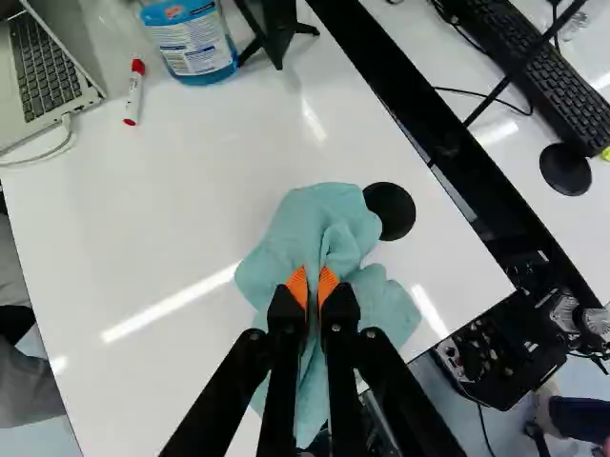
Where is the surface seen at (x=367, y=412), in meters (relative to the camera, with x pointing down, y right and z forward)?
(0.544, 0.165, 0.701)

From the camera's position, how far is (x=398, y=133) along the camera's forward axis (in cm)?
36.3

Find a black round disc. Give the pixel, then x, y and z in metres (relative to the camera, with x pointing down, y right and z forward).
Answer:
(390,210), at (-0.039, 0.111, 0.333)

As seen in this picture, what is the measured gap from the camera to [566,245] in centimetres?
32.3

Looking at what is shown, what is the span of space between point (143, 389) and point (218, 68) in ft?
1.52

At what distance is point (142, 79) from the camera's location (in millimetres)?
376

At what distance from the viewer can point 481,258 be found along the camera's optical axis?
32.2 cm

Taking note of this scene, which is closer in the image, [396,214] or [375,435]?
[396,214]

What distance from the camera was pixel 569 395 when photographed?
37.31 inches

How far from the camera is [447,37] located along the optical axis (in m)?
0.40

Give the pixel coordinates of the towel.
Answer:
(325, 223)

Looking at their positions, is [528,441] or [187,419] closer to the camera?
[187,419]

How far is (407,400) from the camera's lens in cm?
9.1

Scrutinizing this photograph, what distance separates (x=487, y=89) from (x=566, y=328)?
2.512 ft

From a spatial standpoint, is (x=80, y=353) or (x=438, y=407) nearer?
(x=80, y=353)

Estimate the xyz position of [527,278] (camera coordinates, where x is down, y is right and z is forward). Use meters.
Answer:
(0.160, 0.830, 0.873)

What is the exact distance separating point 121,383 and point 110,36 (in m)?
0.58

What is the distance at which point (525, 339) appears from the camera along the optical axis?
0.84 meters

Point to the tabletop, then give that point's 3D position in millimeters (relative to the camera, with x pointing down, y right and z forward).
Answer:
[191,229], at (-11, -176, 325)

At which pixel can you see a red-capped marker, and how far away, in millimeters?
(135,92), 356 millimeters

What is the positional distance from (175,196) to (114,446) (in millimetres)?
322

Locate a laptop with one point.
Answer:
(44,76)
